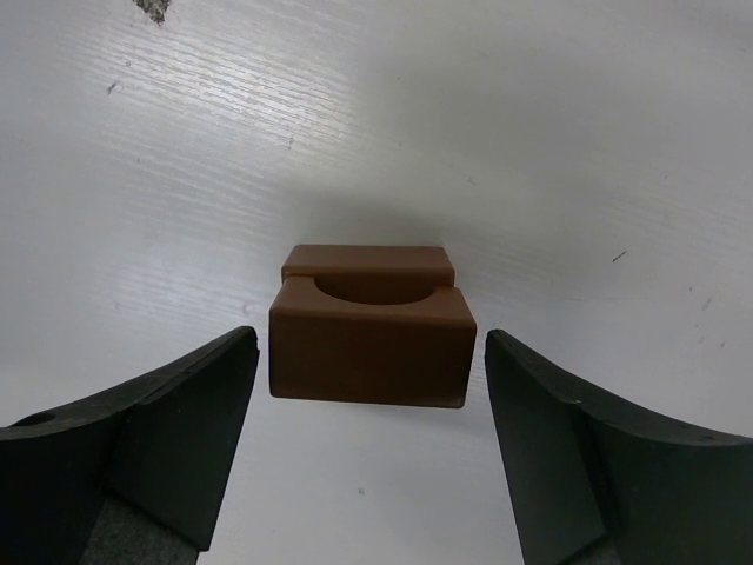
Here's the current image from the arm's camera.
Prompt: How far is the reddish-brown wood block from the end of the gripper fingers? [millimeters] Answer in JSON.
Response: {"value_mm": 21}

